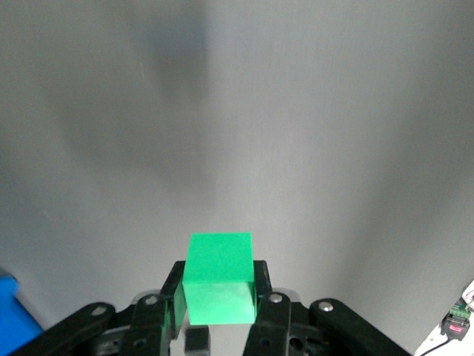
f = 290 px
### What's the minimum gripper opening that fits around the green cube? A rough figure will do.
about 0.03 m

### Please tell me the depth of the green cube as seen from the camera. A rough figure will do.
about 0.14 m

